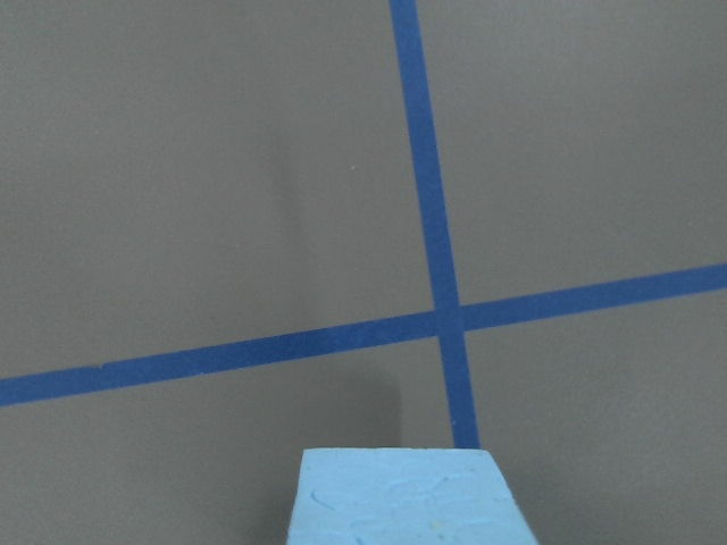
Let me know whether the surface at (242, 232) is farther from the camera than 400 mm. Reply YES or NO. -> NO
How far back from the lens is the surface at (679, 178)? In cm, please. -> Around 20.9 cm
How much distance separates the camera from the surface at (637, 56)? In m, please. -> Around 0.207 m
